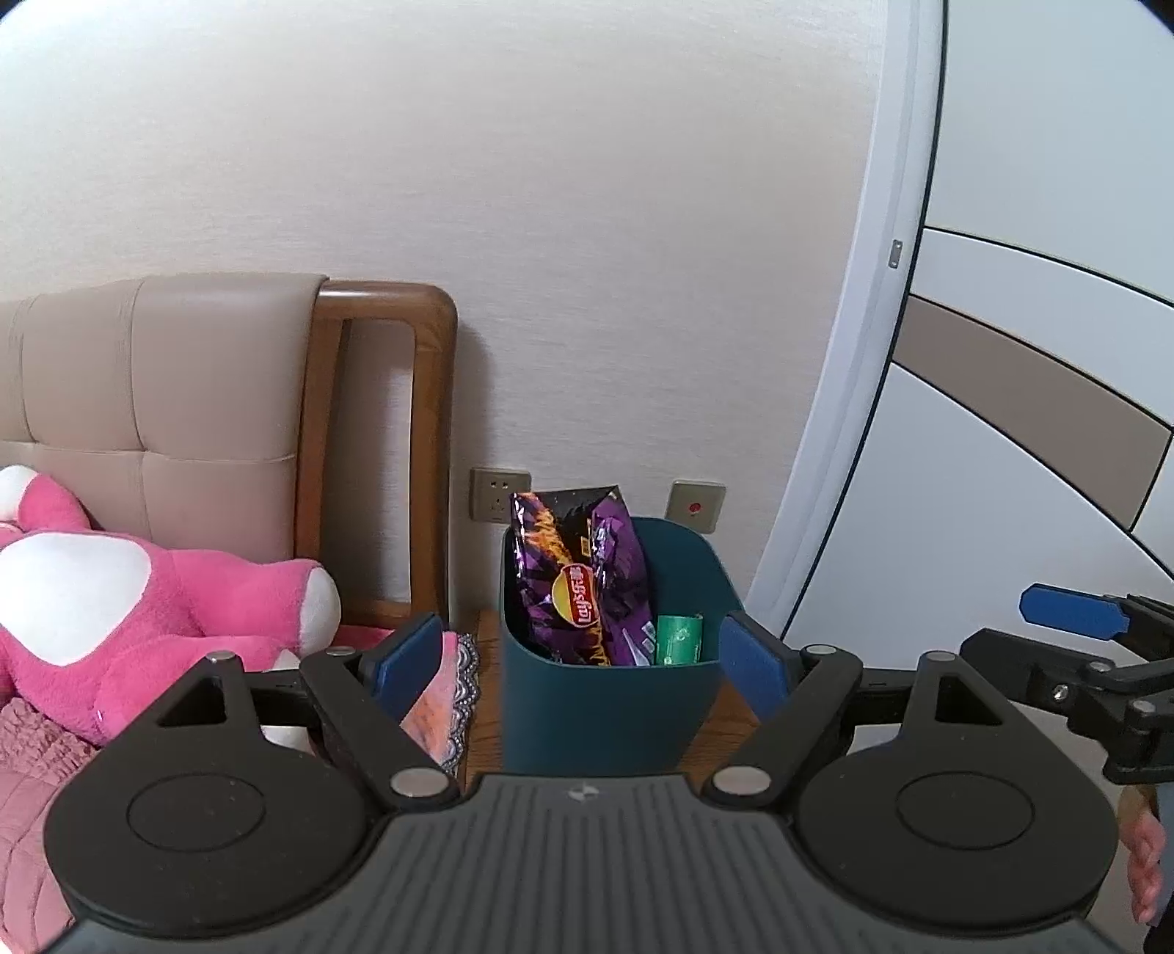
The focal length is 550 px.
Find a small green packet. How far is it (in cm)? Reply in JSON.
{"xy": [679, 639], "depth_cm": 51.3}
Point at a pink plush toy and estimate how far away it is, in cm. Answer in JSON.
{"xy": [133, 602], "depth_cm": 46.5}
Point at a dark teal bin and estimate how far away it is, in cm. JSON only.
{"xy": [610, 705], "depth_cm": 44.7}
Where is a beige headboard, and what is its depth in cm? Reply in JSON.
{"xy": [162, 397], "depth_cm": 57.0}
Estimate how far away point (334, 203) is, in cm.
58.0
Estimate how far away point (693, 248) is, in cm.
63.5
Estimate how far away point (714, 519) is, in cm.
81.9
